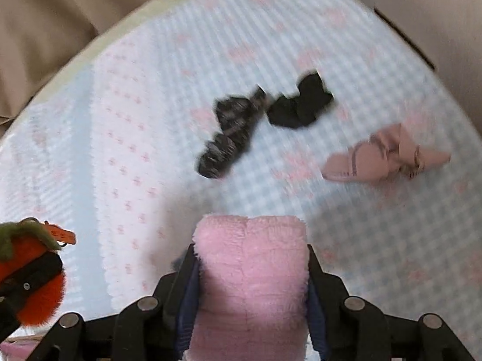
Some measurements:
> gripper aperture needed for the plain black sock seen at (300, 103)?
approximately 1.7 inches
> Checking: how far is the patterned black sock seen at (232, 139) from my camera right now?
approximately 12.3 inches
